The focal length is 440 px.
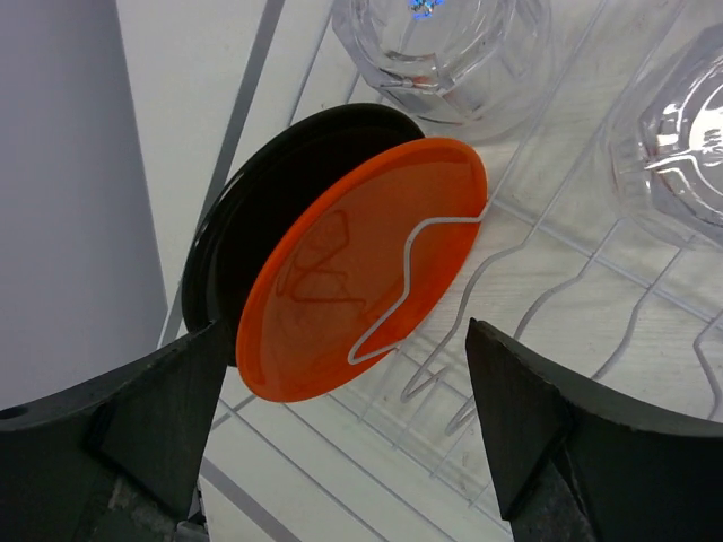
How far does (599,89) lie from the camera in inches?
8.71

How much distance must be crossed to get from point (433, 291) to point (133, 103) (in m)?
0.296

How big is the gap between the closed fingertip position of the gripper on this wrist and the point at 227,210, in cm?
6.8

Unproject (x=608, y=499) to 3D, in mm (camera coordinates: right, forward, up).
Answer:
(35, 63, -33)

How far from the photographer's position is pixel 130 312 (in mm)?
397

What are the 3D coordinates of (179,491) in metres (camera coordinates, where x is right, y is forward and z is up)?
(-0.047, 0.108, -0.054)

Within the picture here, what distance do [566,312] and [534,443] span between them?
0.591 ft

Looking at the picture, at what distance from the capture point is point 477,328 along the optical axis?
134 millimetres

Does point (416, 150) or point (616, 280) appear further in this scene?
point (616, 280)

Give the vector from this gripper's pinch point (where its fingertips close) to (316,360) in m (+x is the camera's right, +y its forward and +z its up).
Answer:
(-0.017, 0.070, -0.018)

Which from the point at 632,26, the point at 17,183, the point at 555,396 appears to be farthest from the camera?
the point at 17,183

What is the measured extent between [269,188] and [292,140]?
0.78 inches

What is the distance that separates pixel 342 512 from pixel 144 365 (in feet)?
1.009

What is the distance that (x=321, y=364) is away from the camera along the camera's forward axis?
0.223 meters

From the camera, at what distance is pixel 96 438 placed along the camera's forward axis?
2.97 inches

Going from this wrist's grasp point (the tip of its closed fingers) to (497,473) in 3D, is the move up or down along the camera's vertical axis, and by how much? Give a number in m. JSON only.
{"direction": "down", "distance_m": 0.028}

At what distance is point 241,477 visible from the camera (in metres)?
0.399

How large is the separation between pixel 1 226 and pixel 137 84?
147 millimetres

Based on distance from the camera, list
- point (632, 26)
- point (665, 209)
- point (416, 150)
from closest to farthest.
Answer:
1. point (665, 209)
2. point (416, 150)
3. point (632, 26)

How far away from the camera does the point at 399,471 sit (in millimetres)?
321

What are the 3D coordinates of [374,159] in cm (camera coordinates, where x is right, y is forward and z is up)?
(0.2, 15.5, 4.0)

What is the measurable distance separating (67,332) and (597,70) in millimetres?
409

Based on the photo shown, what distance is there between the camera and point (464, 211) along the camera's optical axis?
22.2cm

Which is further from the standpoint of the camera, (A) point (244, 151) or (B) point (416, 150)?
(A) point (244, 151)

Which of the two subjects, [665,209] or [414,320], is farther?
[414,320]

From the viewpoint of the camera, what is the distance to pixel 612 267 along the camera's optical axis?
23.5 cm

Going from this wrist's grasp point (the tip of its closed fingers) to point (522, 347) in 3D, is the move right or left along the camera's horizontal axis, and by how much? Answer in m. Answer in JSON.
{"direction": "right", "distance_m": 0.048}
